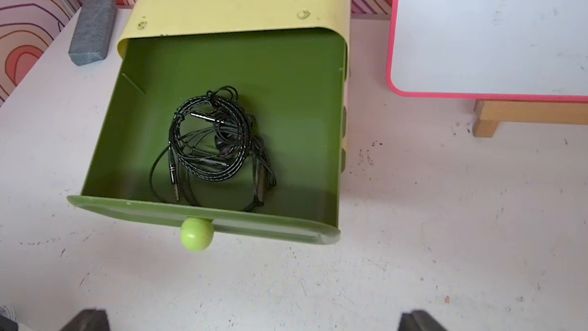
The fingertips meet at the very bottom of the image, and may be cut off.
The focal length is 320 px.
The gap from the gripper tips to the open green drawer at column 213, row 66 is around 10.4 inches.
